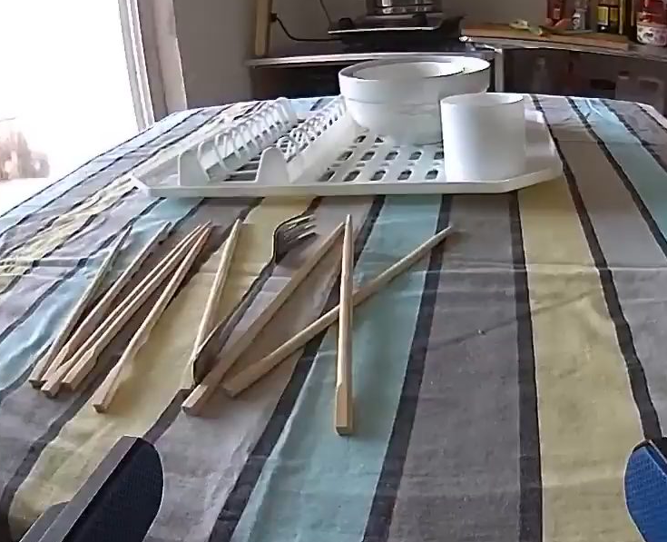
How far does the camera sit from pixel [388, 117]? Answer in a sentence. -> Relative to the camera, pixel [388, 117] sits at a depth of 20.2 in.
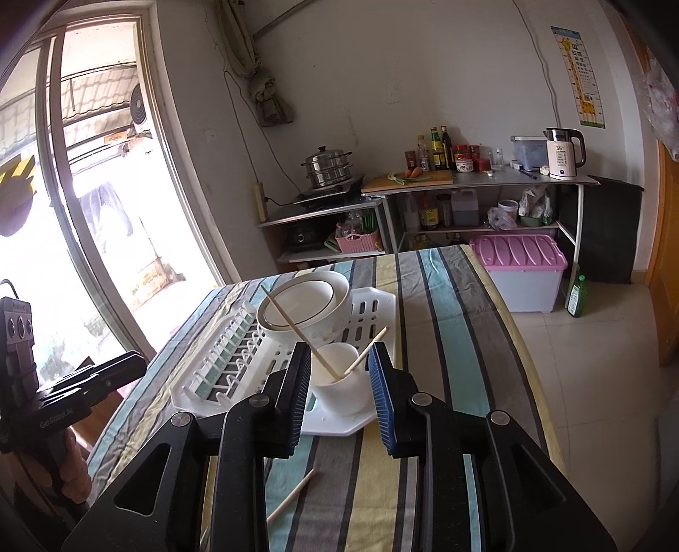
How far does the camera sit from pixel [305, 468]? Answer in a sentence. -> Relative to the camera, pixel [305, 468] sits at a depth of 9.3 in.
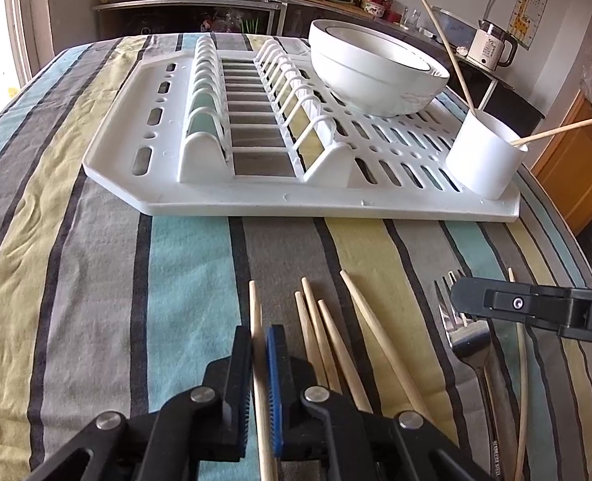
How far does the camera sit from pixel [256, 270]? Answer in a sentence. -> Relative to the camera, pixel [256, 270] sits at a depth of 6.1 in.
